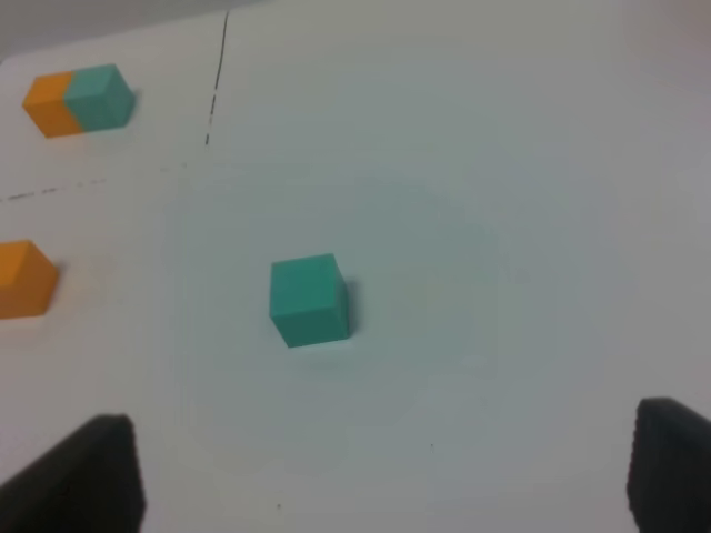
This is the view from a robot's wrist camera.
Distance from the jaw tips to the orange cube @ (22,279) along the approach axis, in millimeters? About 333 millimeters.
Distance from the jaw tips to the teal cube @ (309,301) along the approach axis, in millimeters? About 264 millimeters.
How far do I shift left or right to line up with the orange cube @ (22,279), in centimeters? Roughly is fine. Best guess: 23 centimeters to the left.
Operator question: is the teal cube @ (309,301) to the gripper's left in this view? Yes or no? yes
